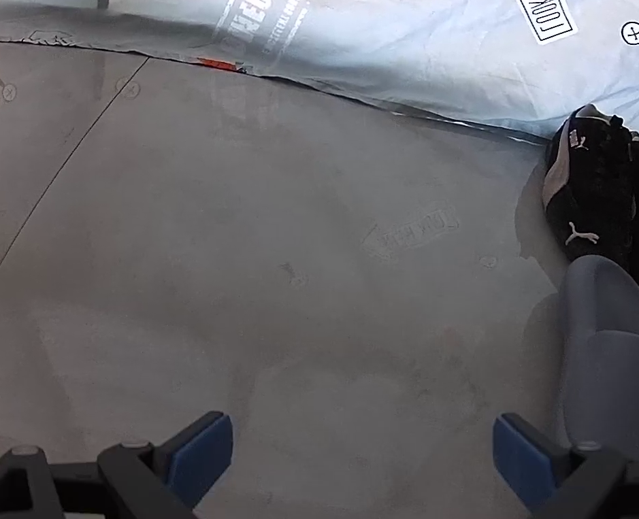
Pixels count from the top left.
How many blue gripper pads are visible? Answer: There are two blue gripper pads.
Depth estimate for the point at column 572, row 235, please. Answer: roughly 41.3 centimetres
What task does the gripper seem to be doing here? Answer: Picking up or tidying footwear
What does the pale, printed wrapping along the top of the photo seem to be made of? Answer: It seems to be made of plastic.
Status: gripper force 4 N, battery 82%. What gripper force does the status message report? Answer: The reported gripper force is 4 N.
